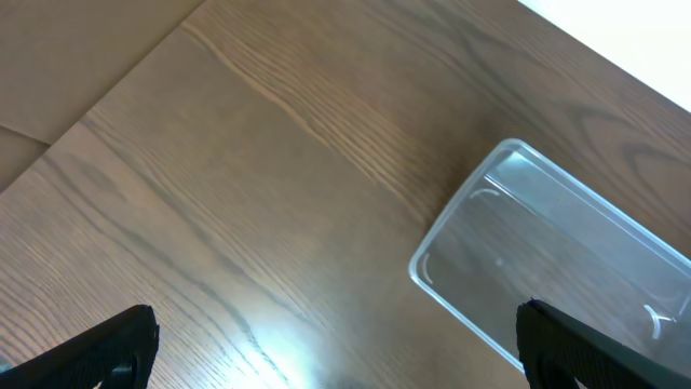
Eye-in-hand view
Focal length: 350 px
Lining my fingers up with the container at (561, 270) takes a sideways move of 266 millimetres right.
The container at (561, 270) lies ahead of the gripper tips, along the gripper axis, by 277 millimetres.
